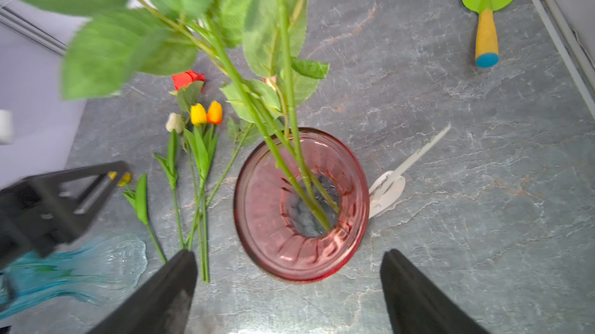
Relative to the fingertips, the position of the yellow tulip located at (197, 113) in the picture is higher.
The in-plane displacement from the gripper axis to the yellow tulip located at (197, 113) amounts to 0.19 metres left and 0.08 metres down.
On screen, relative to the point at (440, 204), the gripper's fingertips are lower.
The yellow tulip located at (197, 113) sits 0.43 metres from the gripper's fingertips.
